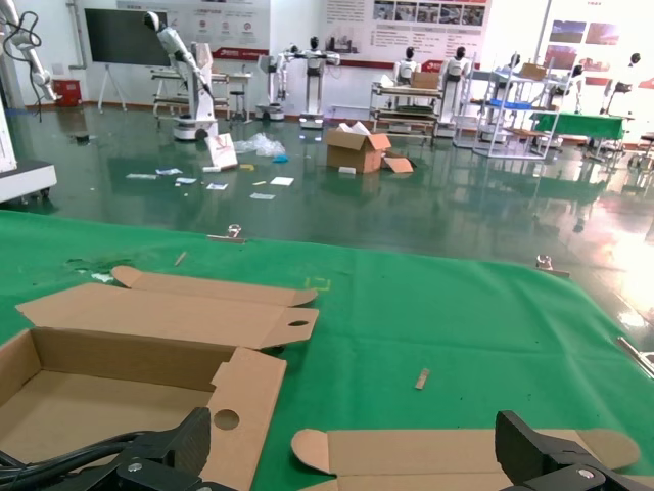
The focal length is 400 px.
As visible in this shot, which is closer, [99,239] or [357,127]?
[99,239]

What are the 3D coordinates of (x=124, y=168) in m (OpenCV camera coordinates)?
(-1.858, -0.723, 3.606)

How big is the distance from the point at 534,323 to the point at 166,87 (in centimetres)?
595.1

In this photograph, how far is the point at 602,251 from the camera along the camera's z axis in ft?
8.870

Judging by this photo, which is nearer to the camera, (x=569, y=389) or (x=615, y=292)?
(x=569, y=389)

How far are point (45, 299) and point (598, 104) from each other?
20.179 feet

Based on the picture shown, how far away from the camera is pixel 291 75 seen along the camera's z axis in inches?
219.11

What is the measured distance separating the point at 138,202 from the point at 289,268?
8.819 ft

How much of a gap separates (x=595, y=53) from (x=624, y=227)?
303.5cm

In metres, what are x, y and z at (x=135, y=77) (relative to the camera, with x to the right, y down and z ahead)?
(-2.714, -2.392, 5.555)

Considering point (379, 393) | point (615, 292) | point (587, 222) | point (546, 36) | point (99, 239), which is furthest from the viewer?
point (546, 36)

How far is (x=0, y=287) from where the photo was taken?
0.549 metres

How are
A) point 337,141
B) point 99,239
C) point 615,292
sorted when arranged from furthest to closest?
1. point 337,141
2. point 615,292
3. point 99,239

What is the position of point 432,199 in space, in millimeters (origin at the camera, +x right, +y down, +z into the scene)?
(892, -415, 3453)

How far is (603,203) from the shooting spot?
366.0cm

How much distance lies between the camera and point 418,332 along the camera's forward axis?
1.715 ft

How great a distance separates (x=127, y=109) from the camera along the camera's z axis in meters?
5.781

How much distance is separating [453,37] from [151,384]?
592.0cm

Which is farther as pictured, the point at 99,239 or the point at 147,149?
the point at 147,149

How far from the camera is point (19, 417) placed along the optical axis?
0.361m

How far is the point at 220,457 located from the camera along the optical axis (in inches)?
11.03

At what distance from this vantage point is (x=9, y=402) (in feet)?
1.231

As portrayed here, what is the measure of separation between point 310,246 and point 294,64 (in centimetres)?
539.9
